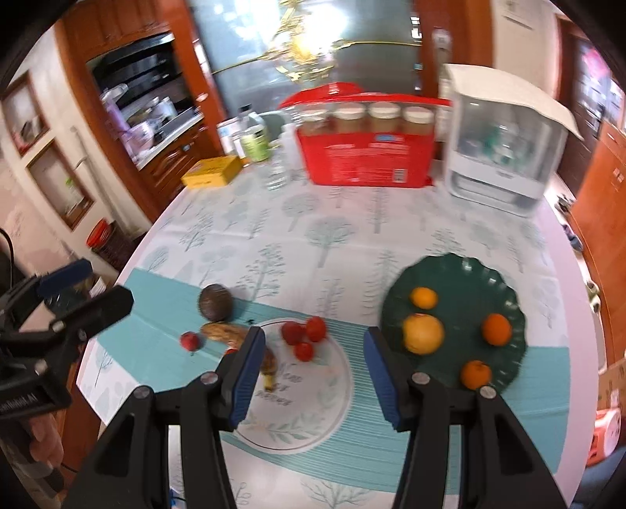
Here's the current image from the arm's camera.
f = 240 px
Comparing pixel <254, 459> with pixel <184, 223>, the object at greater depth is pixel <184, 223>.
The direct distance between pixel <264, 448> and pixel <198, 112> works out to 2.120 m.
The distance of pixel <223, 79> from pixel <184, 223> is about 0.475 m.
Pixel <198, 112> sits 1.463 m from the camera.
